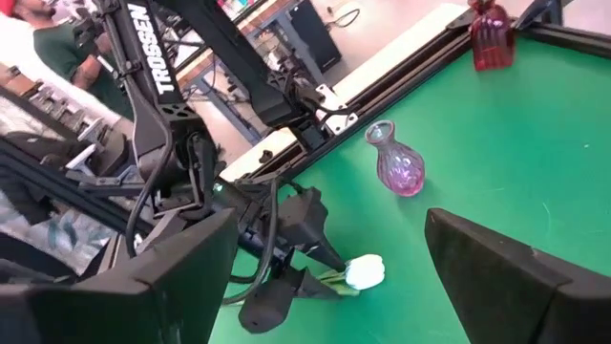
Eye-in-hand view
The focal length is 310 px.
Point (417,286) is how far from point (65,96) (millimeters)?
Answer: Roughly 3969 millimeters in a straight line.
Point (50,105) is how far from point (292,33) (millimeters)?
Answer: Roughly 2808 millimeters in a straight line.
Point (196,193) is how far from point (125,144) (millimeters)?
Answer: Roughly 2257 millimeters in a straight line.
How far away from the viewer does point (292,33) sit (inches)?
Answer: That's 67.0 inches.
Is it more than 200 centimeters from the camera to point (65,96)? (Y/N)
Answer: Y
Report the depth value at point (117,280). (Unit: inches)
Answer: About 2.4 inches.
